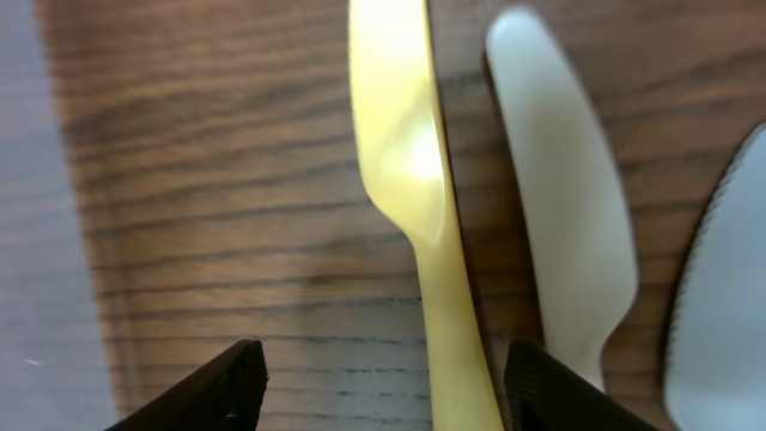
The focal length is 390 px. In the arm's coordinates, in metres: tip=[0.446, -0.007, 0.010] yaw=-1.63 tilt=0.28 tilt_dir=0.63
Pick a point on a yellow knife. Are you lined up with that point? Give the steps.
Yellow knife: at (395, 97)
Going straight down, the gripper lands at: (389, 325)
Gap right in the picture ≈ 0.001 m
Gap up in the picture ≈ 0.062 m
Picture right, in the arm's axes = (cos(yaw), sin(yaw)) = (cos(-1.63), sin(-1.63)) = (-0.059, -0.998)
Picture up, in the arm's axes = (-sin(yaw), cos(yaw)) = (0.998, -0.059)
Move = gap right × picture right + gap up × picture up = 0.001 × (-0.059, -0.998) + 0.062 × (0.998, -0.059) = (0.062, -0.005) m
Target = tip + move = (0.446, -0.007) + (0.062, -0.005) = (0.508, -0.012) m
Distance to move = √(0.062² + (-0.005)²) = 0.062 m
Lined up (within 0.02 m)? 0.062 ≥ 0.02, so no
